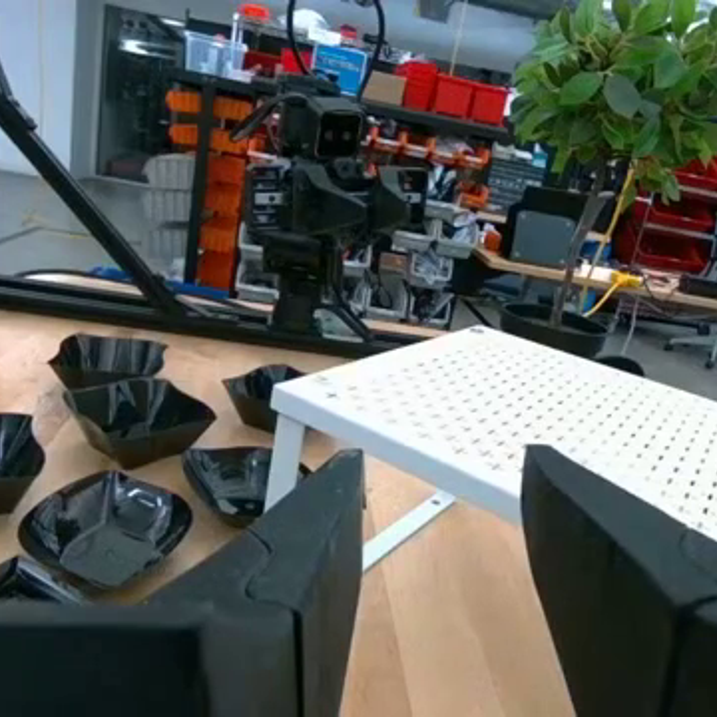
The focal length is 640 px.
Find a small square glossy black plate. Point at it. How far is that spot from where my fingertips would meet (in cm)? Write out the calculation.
Where the fingertips would meet: at (437, 470), depth ≈ 10.9 cm
Small square glossy black plate: at (144, 401), depth ≈ 50.4 cm
Forward = object depth − fingertip depth = 50.4 − 10.9 = 39.5 cm
Right of the fingertips ≈ -19.3 cm
Down from the fingertips ≈ 1.3 cm
Distance = √(forward² + right² + down²) = √(39.5² + (-19.3)² + 1.3²) = 44.0 cm
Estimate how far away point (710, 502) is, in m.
0.255
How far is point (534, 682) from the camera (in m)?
0.333
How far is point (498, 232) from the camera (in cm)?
250.3
